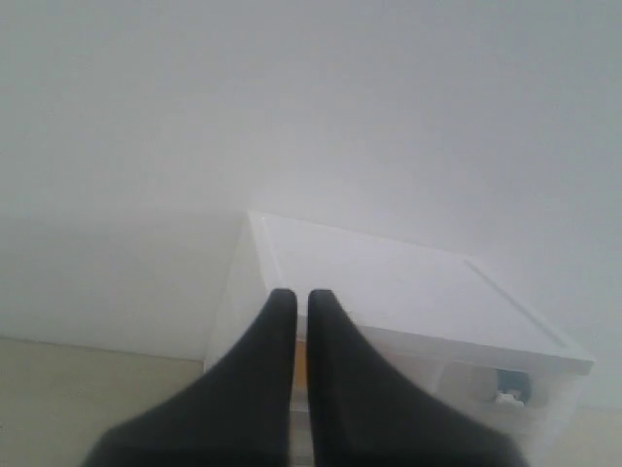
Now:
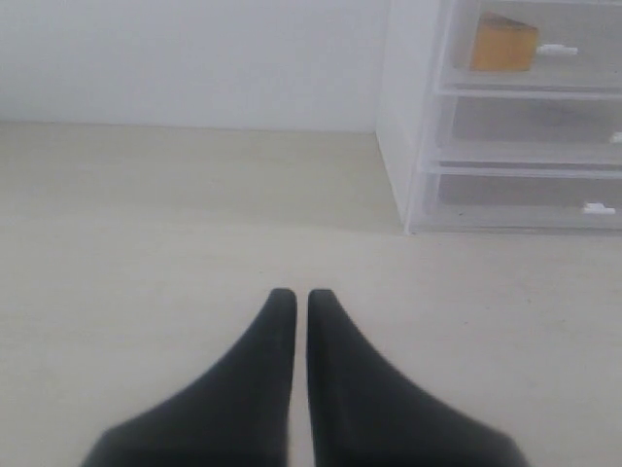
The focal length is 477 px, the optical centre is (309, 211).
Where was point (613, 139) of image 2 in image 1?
hidden
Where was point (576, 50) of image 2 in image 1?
hidden
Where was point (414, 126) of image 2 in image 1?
hidden
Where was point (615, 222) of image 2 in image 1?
out of view
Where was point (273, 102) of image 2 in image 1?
[109, 321]
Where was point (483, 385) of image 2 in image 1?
out of view
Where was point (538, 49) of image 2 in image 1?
hidden
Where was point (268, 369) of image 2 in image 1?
on the gripper
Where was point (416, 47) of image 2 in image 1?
hidden
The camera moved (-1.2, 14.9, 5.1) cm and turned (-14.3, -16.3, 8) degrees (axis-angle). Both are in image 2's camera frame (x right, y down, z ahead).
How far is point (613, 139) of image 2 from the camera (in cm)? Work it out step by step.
In image 1: hidden, so can't triangulate
Depth by eye ≈ 42.4 cm
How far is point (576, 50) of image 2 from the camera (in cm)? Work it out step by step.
In image 1: hidden, so can't triangulate
Depth by eye ≈ 38.7 cm
